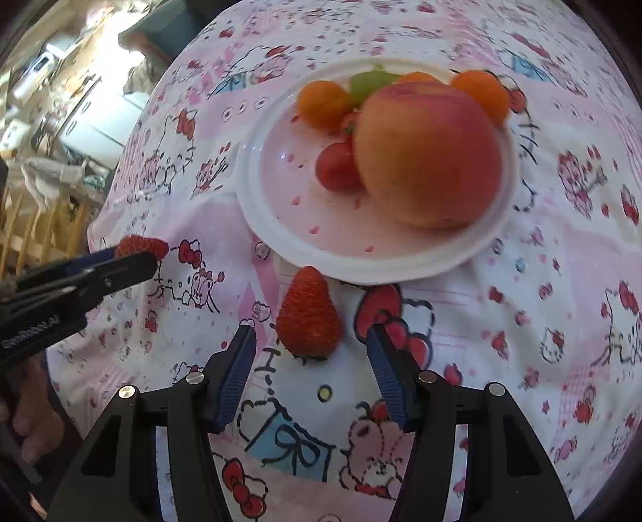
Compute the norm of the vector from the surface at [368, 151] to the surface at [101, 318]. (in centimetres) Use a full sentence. A straight line from the surface at [368, 151] to the surface at [101, 318] would be 29 cm long.
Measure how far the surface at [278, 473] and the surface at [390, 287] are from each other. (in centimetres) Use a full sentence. Between the surface at [278, 473] and the surface at [390, 287], the distance is 13 cm.
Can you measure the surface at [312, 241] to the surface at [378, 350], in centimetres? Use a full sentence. A straight line from the surface at [312, 241] to the surface at [378, 350] would be 8 cm long.
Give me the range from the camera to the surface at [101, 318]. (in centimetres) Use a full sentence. The z-distance from the camera to the surface at [101, 318] is 19 cm.
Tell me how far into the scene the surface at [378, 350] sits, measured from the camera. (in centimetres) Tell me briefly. The surface at [378, 350] sits 9 cm from the camera.
